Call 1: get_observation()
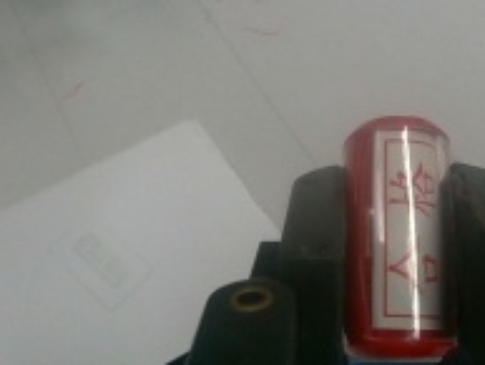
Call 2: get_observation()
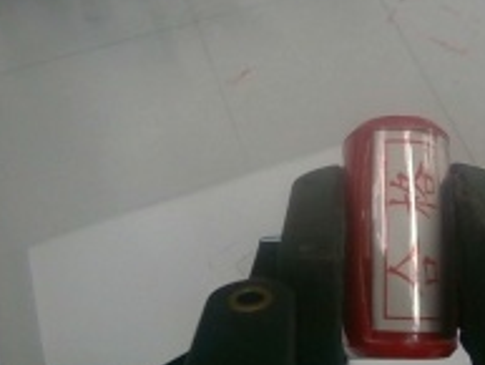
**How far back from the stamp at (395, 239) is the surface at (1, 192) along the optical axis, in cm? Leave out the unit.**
15.7

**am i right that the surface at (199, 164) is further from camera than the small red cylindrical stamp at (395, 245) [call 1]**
Yep

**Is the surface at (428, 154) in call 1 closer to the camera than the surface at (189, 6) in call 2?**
Yep

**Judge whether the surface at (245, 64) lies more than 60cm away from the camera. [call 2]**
Nope

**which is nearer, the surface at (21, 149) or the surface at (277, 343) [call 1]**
surface at (277, 343)

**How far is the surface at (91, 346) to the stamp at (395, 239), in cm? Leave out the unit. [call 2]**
15.3

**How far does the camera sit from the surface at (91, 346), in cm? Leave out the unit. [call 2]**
20.8

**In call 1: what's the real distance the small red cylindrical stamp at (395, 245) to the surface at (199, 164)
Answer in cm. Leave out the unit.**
18.4

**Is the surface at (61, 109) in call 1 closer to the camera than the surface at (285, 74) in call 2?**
Nope

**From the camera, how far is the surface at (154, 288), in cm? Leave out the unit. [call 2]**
21.5

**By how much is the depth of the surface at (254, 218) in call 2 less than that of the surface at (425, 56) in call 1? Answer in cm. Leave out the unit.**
5.2

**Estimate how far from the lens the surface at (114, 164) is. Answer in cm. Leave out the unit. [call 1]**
27.2

